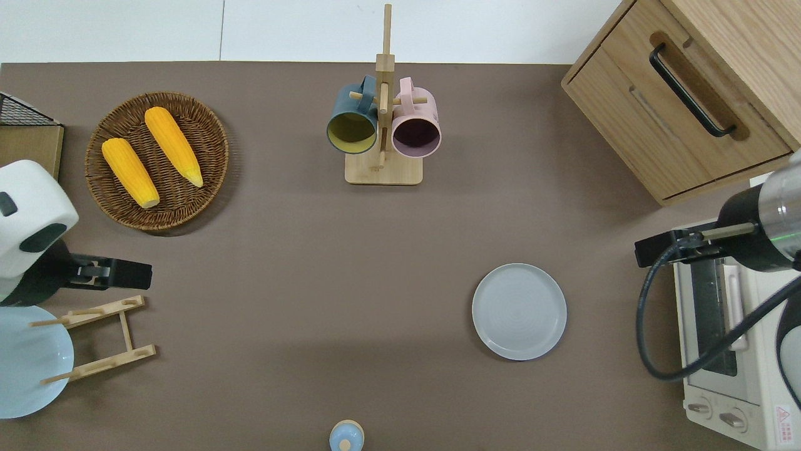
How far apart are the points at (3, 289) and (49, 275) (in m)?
0.045
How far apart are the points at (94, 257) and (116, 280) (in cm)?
4.7
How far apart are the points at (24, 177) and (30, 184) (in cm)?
0.8
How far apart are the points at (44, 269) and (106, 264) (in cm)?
4.8
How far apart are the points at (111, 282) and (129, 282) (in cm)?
2.3
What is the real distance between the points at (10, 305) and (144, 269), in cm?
11.2
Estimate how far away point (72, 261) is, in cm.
40.5
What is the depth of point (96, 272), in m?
0.415
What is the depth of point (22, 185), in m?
0.333
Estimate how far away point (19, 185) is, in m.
0.333
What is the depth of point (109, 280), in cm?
41.4
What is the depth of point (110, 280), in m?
0.414
